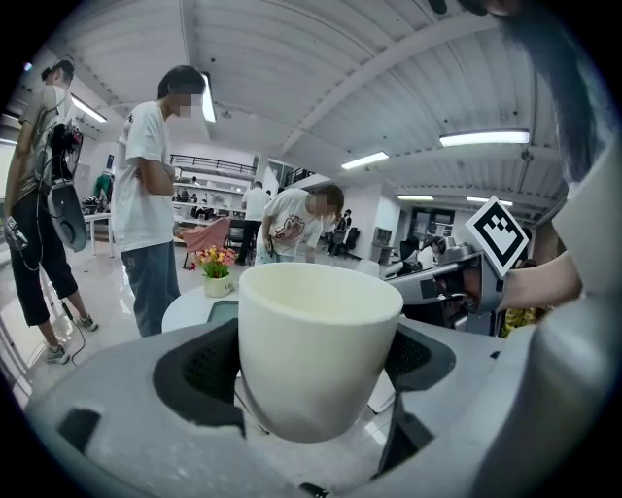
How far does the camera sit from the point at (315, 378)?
6cm
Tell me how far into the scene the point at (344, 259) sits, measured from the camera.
484cm
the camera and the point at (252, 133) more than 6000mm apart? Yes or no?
no
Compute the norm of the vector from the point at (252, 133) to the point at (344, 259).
445cm
